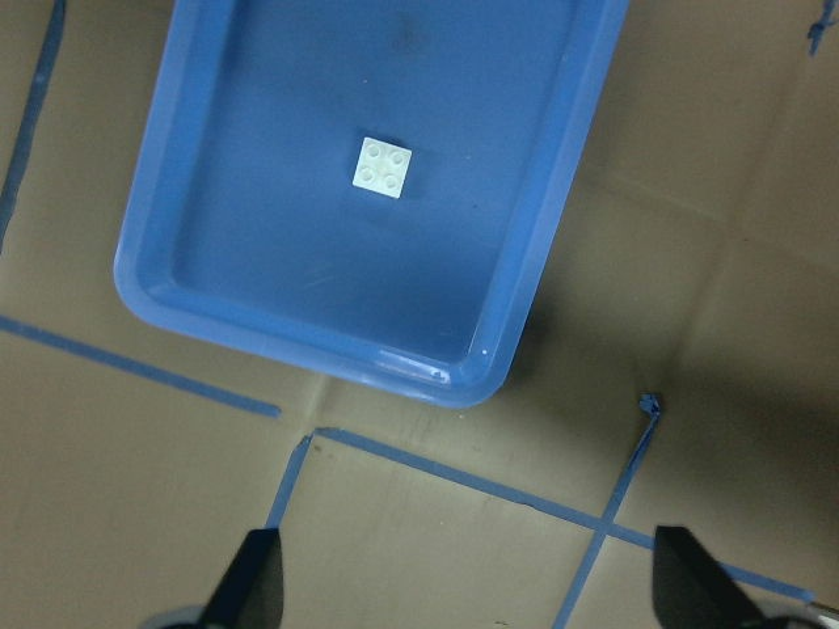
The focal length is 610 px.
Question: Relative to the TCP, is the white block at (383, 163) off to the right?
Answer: nope

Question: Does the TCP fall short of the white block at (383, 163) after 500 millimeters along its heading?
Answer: nope

